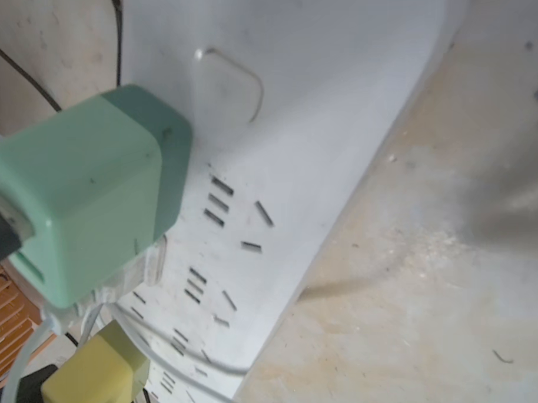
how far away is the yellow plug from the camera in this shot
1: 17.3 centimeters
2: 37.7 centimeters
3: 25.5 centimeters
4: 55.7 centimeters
1
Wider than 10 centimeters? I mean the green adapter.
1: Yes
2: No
2
